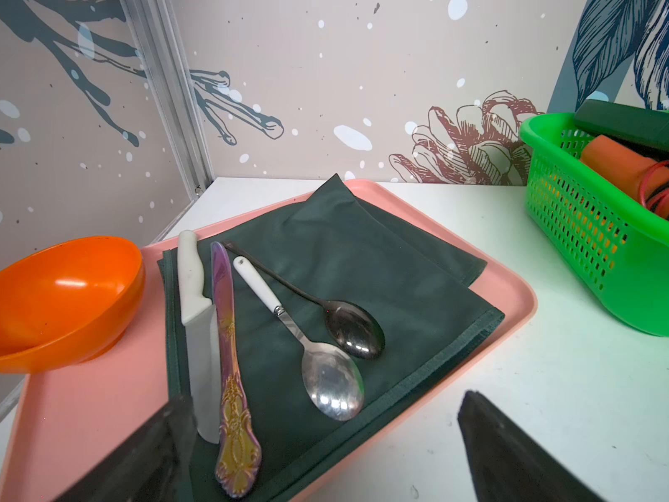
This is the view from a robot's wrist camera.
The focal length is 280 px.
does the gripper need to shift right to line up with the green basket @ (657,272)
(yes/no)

yes

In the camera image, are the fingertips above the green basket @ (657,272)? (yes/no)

no

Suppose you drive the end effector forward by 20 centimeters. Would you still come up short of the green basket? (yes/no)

no

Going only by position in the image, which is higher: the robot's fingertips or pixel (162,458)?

the robot's fingertips

